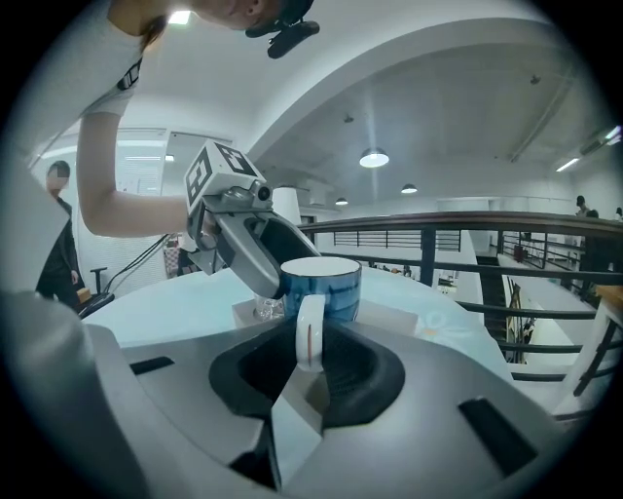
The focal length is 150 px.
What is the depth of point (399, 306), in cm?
28.1
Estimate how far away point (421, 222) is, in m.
0.555
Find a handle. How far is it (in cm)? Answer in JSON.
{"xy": [309, 331], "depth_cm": 9.1}
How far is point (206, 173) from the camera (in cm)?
13.0
